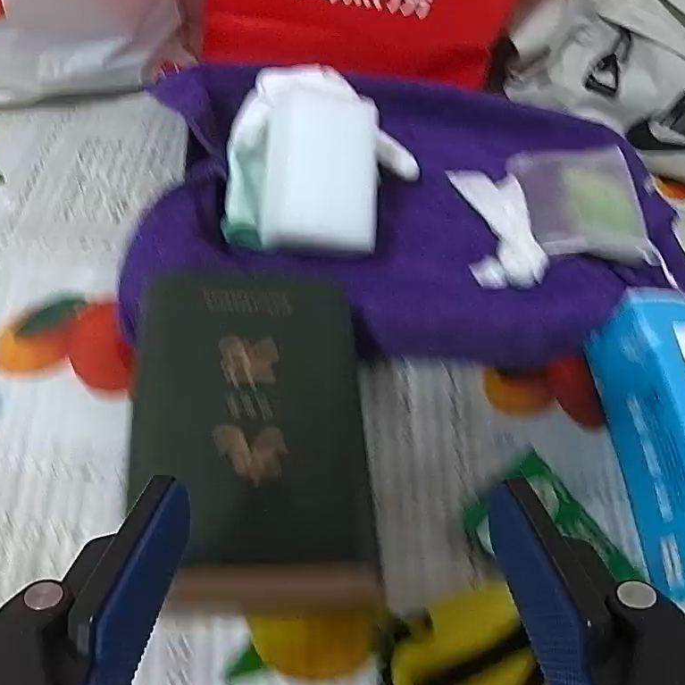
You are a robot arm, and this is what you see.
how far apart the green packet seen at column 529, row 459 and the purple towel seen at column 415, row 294 9.5 centimeters
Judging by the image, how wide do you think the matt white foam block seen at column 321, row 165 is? 5.6 centimeters
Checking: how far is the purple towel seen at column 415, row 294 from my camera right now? 25.2 centimeters
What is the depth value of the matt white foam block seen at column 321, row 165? 25.4 centimeters
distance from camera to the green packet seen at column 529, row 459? 24.4 centimeters
